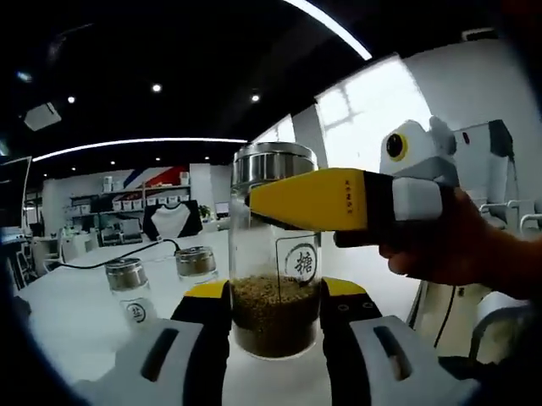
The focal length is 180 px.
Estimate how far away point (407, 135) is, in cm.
11.2
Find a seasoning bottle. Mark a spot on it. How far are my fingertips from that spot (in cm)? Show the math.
Where the fingertips would meet: pixel (273, 270), depth: about 12.4 cm
Seasoning bottle: pixel (275, 262), depth: about 8.2 cm
Forward = object depth - fingertip depth = 8.2 - 12.4 = -4.2 cm
Right of the fingertips: about 0.2 cm
Down from the fingertips: about -2.2 cm
Distance = sqrt(forward^2 + right^2 + down^2) = sqrt((-4.2)^2 + 0.2^2 + (-2.2)^2) = 4.7 cm
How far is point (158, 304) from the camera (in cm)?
18.8
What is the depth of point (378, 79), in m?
1.737
